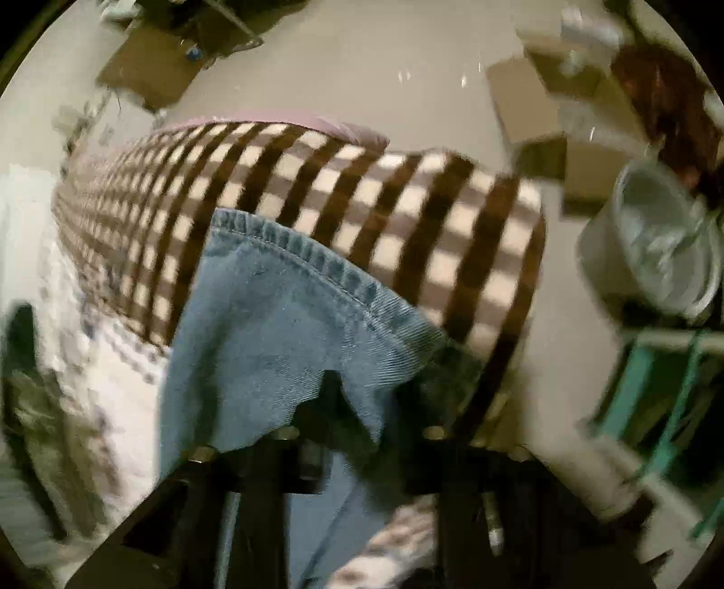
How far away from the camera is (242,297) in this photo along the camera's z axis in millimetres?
114

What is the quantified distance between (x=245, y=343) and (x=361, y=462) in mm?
70

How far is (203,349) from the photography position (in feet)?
0.388

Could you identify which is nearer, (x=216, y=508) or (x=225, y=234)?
(x=216, y=508)

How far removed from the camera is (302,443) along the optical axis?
6.8cm

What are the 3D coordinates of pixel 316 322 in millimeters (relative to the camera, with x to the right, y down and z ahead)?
(-16, 5, 106)

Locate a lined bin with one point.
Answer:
(656,245)

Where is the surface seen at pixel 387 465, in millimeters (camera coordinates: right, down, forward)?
(11, 58, 91)

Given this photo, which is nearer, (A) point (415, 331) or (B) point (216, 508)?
(B) point (216, 508)

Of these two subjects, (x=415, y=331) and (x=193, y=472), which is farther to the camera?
(x=415, y=331)

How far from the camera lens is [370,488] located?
92mm

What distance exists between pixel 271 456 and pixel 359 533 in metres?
0.069

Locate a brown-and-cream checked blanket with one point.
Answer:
[340,195]

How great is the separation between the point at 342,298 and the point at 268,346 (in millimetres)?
40

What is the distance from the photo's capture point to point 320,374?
0.101m

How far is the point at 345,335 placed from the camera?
0.100 meters

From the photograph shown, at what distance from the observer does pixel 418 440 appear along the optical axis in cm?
6.9

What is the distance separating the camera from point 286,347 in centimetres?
10.9
